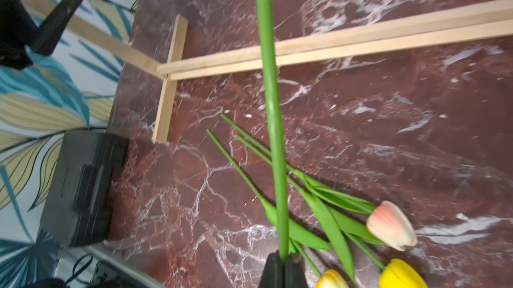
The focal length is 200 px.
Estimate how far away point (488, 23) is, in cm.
19.8
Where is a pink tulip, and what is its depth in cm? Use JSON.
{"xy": [390, 226], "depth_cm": 20.5}
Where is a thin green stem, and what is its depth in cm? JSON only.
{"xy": [352, 237], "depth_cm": 23.7}
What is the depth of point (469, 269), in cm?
19.7
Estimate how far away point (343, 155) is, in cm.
26.7
